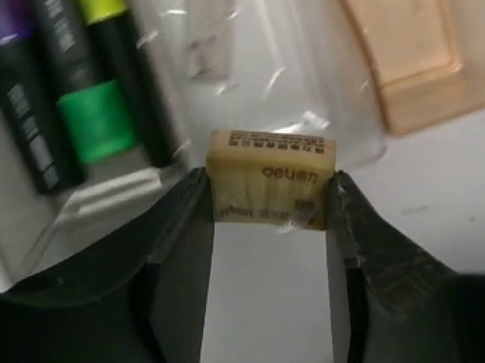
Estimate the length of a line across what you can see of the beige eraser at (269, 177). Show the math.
Actual size ≈ 2.4 cm
Endpoints: (266, 221), (273, 133)
Size in the image = sqrt((273 - 266)^2 + (221 - 133)^2) = 88 px
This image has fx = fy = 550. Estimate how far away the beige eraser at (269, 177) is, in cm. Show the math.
Distance = focal length * actual size / size in the image = 550 * 2.4 / 88 = 15.0 cm
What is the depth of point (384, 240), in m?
0.094
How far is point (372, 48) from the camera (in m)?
0.295
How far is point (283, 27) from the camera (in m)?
0.282
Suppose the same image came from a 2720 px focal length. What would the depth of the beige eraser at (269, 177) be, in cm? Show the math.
Distance = focal length * actual size / size in the image = 2720 * 2.4 / 88 = 74.2 cm
